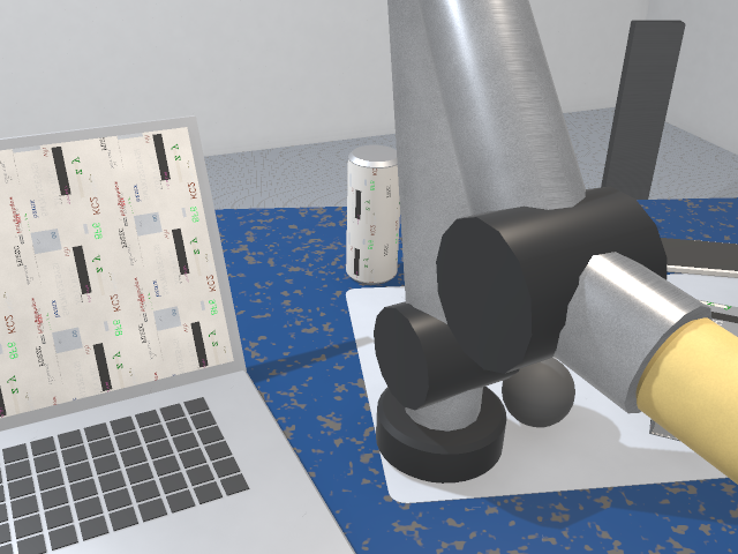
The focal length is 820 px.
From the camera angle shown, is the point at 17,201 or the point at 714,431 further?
the point at 17,201

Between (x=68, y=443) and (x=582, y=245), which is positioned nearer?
(x=582, y=245)

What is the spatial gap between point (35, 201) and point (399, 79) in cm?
30.1

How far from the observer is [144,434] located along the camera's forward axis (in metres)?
0.61

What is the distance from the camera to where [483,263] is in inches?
14.59

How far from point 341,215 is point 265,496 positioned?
1.571ft

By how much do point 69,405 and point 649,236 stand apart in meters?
0.46

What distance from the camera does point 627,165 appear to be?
2548 mm

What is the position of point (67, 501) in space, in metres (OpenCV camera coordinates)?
(-0.202, 0.151, 0.553)

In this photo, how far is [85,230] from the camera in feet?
2.10

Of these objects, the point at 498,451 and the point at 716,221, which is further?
the point at 716,221

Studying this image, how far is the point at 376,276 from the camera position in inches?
32.79

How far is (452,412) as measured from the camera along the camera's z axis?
0.58 meters

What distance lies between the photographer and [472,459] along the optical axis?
0.58 metres

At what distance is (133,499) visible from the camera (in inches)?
21.95

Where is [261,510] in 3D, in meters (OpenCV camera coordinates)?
(-0.072, 0.156, 0.552)

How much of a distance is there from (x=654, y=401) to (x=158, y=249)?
438mm
